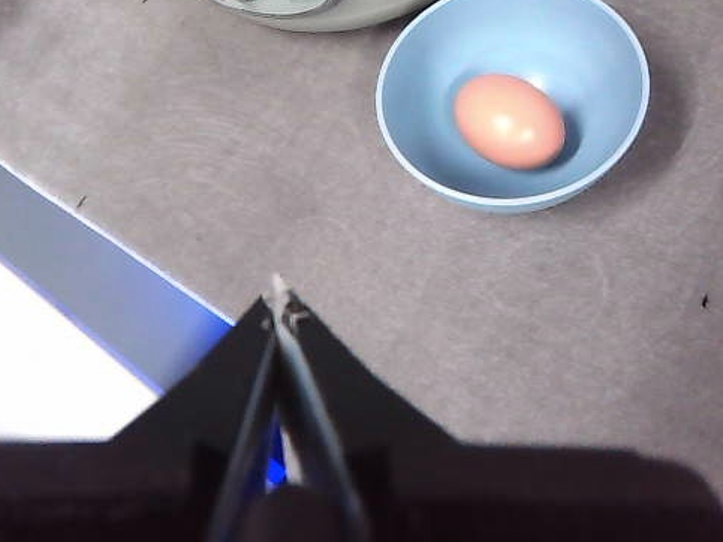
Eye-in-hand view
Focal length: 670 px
The width across the egg near (x=505, y=119) works out to 5.7 cm.
